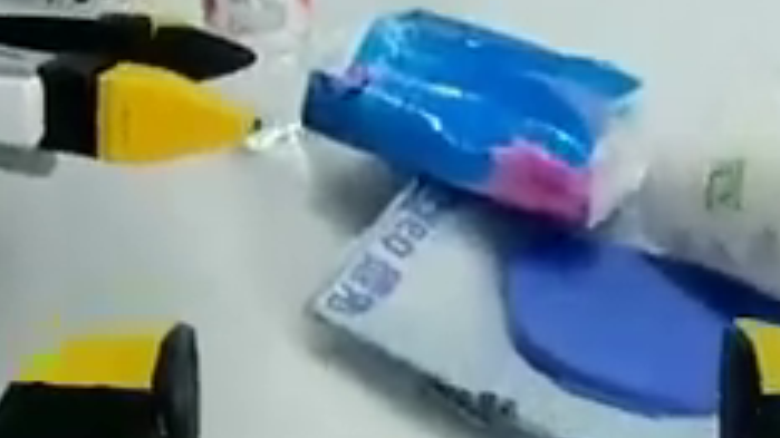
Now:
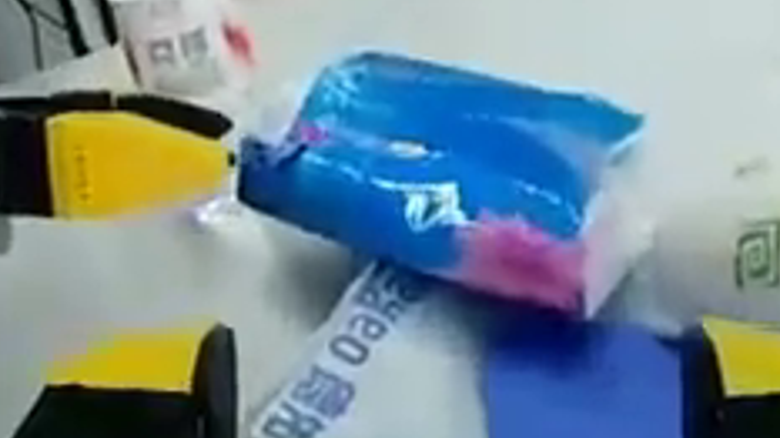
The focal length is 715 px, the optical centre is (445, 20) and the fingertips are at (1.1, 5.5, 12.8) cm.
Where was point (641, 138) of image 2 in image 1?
[639, 97]
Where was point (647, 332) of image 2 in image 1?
[636, 250]
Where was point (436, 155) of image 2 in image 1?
[471, 97]
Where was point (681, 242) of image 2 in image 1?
[666, 179]
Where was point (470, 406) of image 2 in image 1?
[493, 291]
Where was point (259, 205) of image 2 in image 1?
[320, 128]
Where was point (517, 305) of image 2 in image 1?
[533, 218]
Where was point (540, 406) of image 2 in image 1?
[550, 292]
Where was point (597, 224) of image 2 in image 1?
[602, 161]
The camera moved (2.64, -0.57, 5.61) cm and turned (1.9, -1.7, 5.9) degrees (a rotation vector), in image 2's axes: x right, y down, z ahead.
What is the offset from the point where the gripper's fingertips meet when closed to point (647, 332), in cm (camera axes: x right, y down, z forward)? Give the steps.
In image 1: (636, 250)
Lens distortion: too large to triangulate
Depth ≈ 18.6 cm
Right of the camera ≈ 5.8 cm
Down from the camera ≈ 9.0 cm
Offset = (right, down, depth) - fingertips = (5.8, 9.0, 18.6) - (1.1, 5.5, 12.8) = (4.7, 3.5, 5.8) cm
Is that point where the fingertips would close? no
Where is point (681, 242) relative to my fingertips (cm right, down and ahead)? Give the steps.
In image 1: (666, 179)
Lens distortion: too large to triangulate
Depth ≈ 17.4 cm
Right of the camera ≈ 6.2 cm
Down from the camera ≈ 5.8 cm
Offset = (right, down, depth) - fingertips = (6.2, 5.8, 17.4) - (1.1, 5.5, 12.8) = (5.1, 0.3, 4.6) cm
Is that point where the fingertips would close? no
